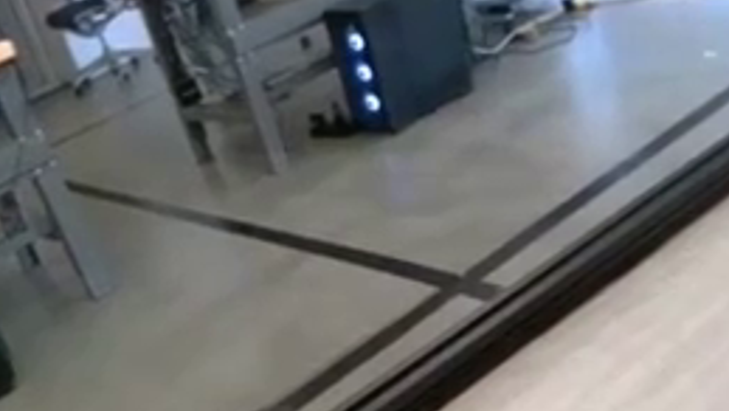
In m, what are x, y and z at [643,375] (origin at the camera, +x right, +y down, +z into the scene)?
(0.118, 0.073, 0.389)

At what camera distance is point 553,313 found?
0.45 metres

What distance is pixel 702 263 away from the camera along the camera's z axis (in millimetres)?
470

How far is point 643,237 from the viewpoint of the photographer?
491 mm

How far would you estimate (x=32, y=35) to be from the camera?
4266mm

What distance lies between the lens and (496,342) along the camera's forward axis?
1.409ft

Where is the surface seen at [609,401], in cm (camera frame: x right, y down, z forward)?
(10.1, 8.2, 37.9)

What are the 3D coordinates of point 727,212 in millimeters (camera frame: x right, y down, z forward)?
(199, 5, 515)

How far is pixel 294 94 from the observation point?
4.04 meters

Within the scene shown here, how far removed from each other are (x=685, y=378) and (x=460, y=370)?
9.6 cm

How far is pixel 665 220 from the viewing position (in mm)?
504

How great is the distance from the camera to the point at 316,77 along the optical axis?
400.5 centimetres

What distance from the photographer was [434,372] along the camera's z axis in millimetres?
407
